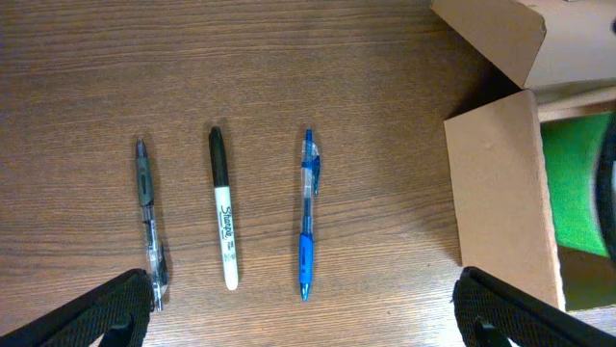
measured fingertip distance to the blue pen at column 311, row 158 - 176mm.
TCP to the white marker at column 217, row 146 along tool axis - 173mm.
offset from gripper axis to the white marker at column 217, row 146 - Left 76mm, down 21mm.
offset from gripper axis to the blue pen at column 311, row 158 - Right 3mm, down 32mm.
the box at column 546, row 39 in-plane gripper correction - Right 136mm, up 64mm.
